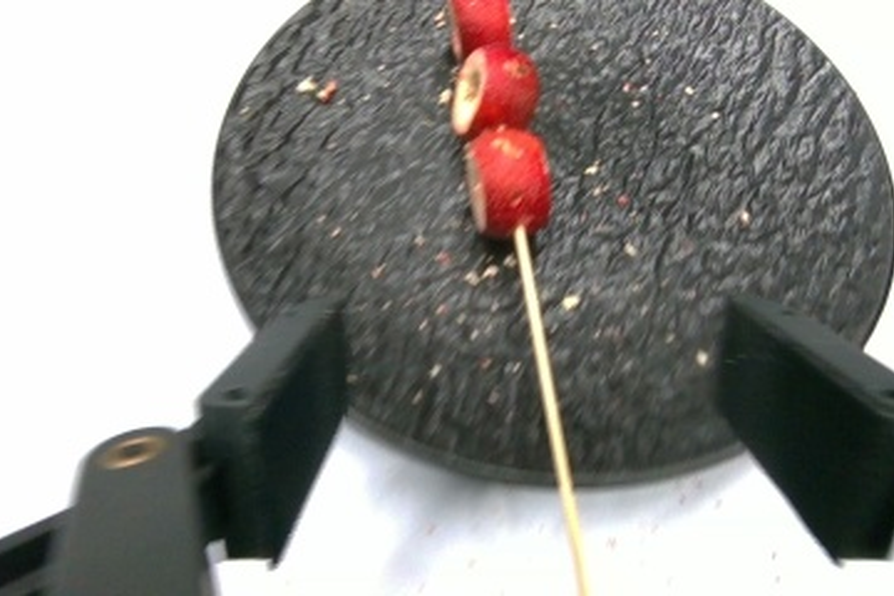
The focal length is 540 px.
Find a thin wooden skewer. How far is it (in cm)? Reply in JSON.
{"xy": [557, 438], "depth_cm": 12.8}
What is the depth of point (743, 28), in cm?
19.6
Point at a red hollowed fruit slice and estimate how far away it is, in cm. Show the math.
Pixel: (507, 172)
Edges: (509, 130), (509, 234)
Apparent size = 234 - 130 = 104 px
Real size ≈ 3.1 cm
Distance = focal length * real size / apparent size = 540 * 3.1 / 104 = 16.1 cm
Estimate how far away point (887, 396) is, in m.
0.067
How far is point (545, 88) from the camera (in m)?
0.195
